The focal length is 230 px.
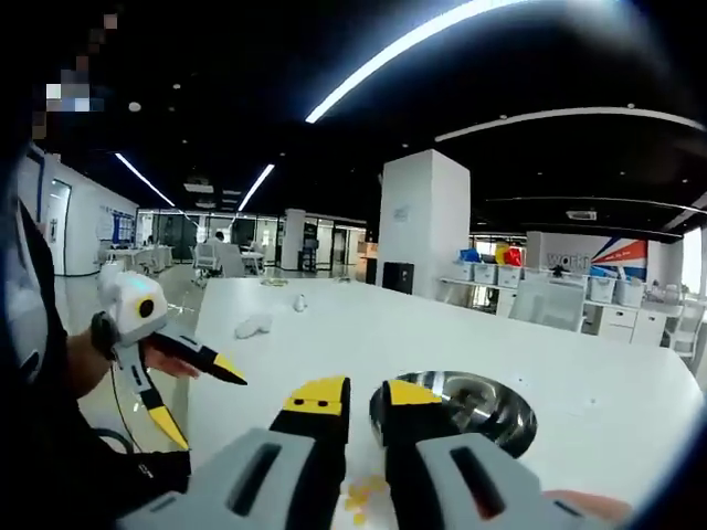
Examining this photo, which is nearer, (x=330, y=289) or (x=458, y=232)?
(x=330, y=289)

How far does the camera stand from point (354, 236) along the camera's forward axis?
5.560m

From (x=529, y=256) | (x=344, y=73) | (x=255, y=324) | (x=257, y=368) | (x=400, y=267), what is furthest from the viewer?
(x=529, y=256)

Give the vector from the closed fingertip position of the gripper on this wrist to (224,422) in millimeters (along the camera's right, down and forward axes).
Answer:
(-217, 175, 113)

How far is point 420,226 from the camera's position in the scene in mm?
3019

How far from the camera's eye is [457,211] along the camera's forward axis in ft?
10.524

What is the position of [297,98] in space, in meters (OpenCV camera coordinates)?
(-0.771, -1.960, 2.122)

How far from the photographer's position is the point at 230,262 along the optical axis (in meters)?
2.019

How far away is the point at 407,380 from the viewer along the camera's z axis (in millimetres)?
300

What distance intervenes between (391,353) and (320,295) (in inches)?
30.20

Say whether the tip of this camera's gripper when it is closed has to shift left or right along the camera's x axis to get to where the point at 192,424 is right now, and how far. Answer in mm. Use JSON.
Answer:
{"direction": "left", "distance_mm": 260}

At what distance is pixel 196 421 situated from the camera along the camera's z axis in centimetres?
21.8

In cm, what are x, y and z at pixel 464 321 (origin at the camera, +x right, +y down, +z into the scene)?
(42.6, 23.4, 90.4)

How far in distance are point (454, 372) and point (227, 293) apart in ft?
3.761

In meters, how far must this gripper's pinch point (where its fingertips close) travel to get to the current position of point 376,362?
0.439

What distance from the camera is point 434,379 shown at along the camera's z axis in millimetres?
307

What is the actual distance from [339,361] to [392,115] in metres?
2.850

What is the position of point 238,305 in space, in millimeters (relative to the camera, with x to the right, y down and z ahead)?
(-539, 166, 887)

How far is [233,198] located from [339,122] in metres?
4.473

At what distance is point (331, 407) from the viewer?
7.0cm

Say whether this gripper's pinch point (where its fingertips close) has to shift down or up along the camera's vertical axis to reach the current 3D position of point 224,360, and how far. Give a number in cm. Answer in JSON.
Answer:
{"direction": "down", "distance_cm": 6.0}

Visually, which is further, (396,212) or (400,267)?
(396,212)

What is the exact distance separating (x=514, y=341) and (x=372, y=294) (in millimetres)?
938

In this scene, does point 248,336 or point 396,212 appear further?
point 396,212

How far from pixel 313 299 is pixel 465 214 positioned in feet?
9.879

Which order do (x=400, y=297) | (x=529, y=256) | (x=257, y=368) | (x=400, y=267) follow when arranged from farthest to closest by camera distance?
(x=529, y=256), (x=400, y=267), (x=400, y=297), (x=257, y=368)

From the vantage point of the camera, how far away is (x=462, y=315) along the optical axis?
1.022 m
